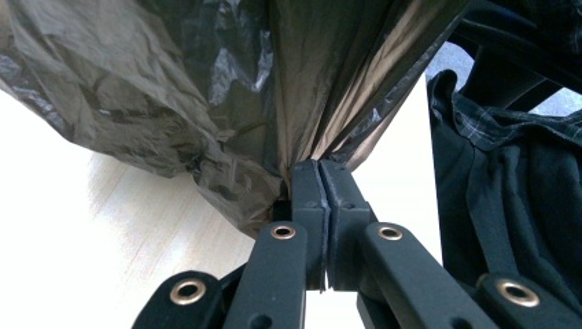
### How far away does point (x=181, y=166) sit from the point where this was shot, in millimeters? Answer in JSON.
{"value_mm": 123}

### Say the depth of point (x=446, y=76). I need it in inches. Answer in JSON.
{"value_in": 14.1}

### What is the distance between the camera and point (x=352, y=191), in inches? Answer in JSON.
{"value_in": 3.4}

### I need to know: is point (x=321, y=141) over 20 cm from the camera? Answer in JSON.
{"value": false}

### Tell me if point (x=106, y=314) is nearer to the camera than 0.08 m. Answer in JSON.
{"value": false}

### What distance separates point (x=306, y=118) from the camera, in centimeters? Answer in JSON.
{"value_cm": 9.2}

